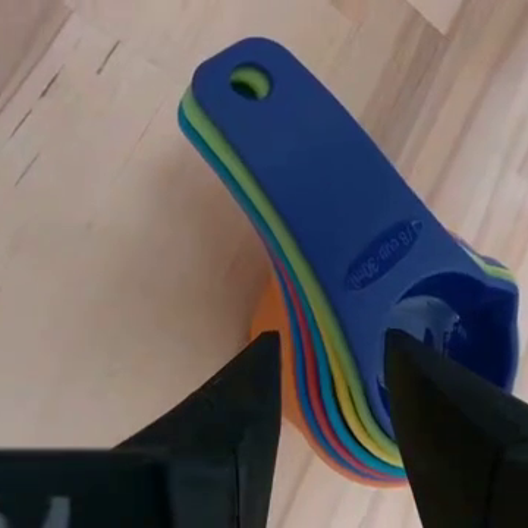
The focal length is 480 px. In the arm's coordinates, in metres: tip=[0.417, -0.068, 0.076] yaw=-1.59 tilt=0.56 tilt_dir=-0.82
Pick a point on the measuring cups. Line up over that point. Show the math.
Measuring cups: pixel (339, 251)
Going straight down, the gripper lands at: (301, 337)
Gap right in the picture ≈ 0.007 m
Gap up in the picture ≈ 0.022 m
Picture right, in the arm's axes = (cos(yaw), sin(yaw)) = (cos(-1.59), sin(-1.59)) = (-0.019, -1.000)
Picture up, in the arm's axes = (-sin(yaw), cos(yaw)) = (1.000, -0.019)
Move = gap right × picture right + gap up × picture up = 0.007 × (-0.019, -1.000) + 0.022 × (1.000, -0.019) = (0.022, -0.007) m
Target = tip + move = (0.417, -0.068) + (0.022, -0.007) = (0.439, -0.075) m
Length of the move = √(0.022² + (-0.007)²) = 0.023 m
Lined up to begin with (within 0.02 m)? 0.023 ≥ 0.02, so no
